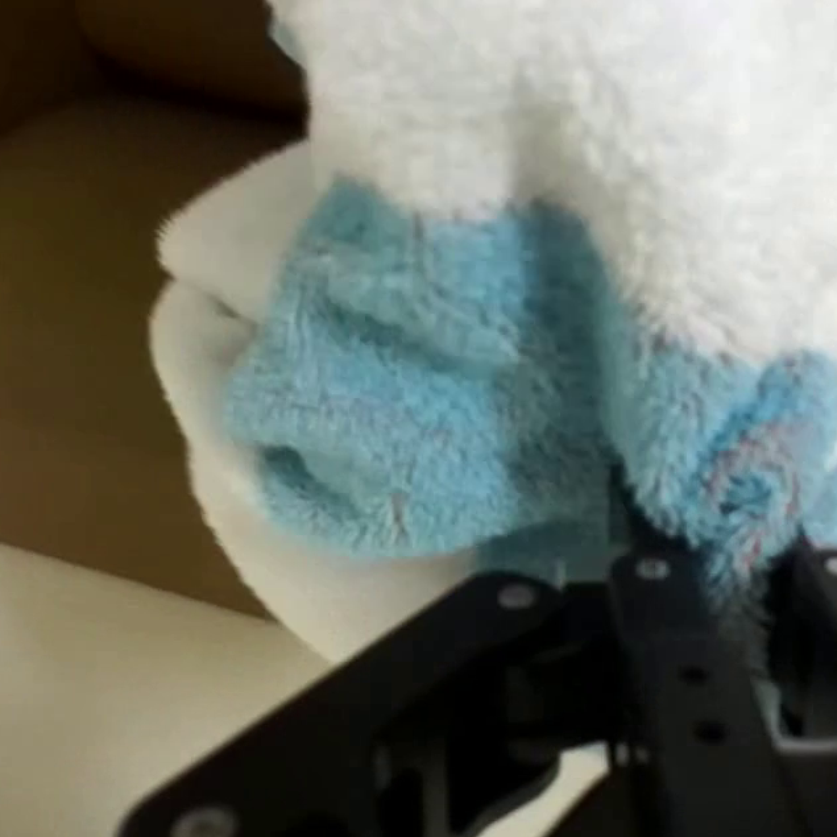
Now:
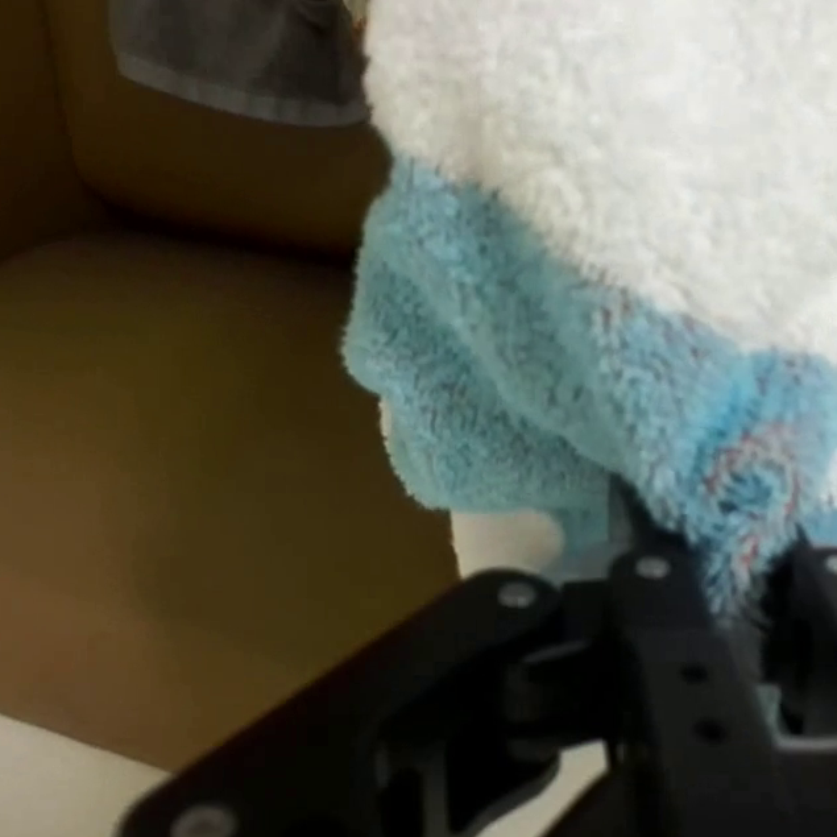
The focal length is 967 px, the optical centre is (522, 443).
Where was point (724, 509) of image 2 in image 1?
moved
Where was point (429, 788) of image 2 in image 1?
on the gripper
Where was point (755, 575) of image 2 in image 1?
moved
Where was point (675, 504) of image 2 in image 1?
moved
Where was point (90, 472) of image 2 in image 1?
[140, 343]
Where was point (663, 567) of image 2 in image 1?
on the gripper
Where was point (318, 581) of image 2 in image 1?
hidden
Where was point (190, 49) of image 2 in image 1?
out of view
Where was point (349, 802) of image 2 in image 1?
on the gripper
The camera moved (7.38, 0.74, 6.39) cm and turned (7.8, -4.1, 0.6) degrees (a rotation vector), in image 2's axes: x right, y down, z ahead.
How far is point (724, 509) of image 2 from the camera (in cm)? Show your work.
Match in image 1: it moved, so can't triangulate
Depth ≈ 13.6 cm
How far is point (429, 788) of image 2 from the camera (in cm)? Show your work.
Match in image 1: it moves with the camera, so can't triangulate
Depth ≈ 11.0 cm
